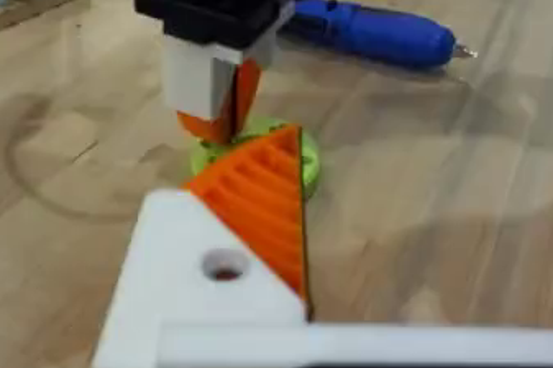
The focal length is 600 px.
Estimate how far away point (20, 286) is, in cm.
33.5
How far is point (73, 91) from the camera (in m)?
0.491
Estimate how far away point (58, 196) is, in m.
0.393
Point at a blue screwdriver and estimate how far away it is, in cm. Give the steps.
Location: (391, 36)
Edge pixels: (375, 59), (386, 9)
Size in the image = sqrt((386 - 375)^2 + (59 - 9)^2) = 51 px
Physical size ≈ 4.6 cm
Depth = focal length * physical size / size in the image = 600 * 4.6 / 51 = 54.1 cm
